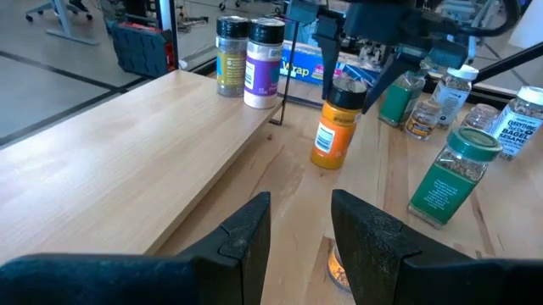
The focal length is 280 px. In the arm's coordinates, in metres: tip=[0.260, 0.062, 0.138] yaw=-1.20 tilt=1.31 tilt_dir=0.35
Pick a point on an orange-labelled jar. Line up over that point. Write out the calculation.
Orange-labelled jar: at (342, 107)
Going straight down, the gripper lands: below the image
Gap right in the image ~ 0.072 m
Gap up in the image ~ 0.206 m
Image right, in the arm's axes = (cos(yaw), sin(yaw)) = (cos(-1.20), sin(-1.20)) = (0.362, -0.932)
Image up, in the arm's axes = (-sin(yaw), cos(yaw)) = (0.932, 0.362)
Move = gap right * image right + gap up * image up = 0.072 * (0.362, -0.932) + 0.206 * (0.932, 0.362) = (0.218, 0.007) m
Goal = tip + move = (0.260, 0.062) + (0.218, 0.007) = (0.478, 0.069) m
Distance to move = sqrt(0.218**2 + 0.007**2) = 0.218 m
Lined up to begin with (within 0.02 m)? 0.218 >= 0.02, so no
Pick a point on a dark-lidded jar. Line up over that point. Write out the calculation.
Dark-lidded jar: at (472, 148)
Going straight down, the gripper lands: below the image
Gap right in the image ~ 0.175 m
Gap up in the image ~ 0.128 m
Image right, in the arm's axes = (cos(yaw), sin(yaw)) = (cos(-1.20), sin(-1.20)) = (0.362, -0.932)
Image up, in the arm's axes = (-sin(yaw), cos(yaw)) = (0.932, 0.362)
Move = gap right * image right + gap up * image up = 0.175 * (0.362, -0.932) + 0.128 * (0.932, 0.362) = (0.183, -0.117) m
Goal = tip + move = (0.260, 0.062) + (0.183, -0.117) = (0.443, -0.055) m
Distance to move = sqrt(0.183**2 + (-0.117)**2) = 0.217 m
Lined up to begin with (within 0.02 m)? 0.217 >= 0.02, so no
